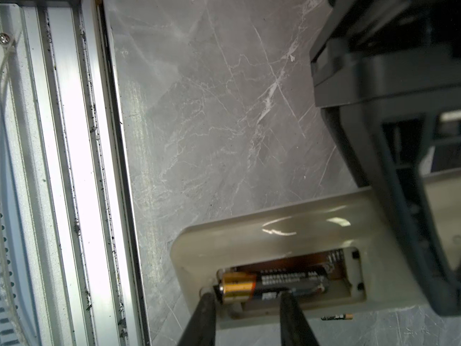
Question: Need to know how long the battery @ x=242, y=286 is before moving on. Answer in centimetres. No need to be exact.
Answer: 5

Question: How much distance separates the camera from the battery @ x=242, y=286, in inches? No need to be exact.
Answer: 4

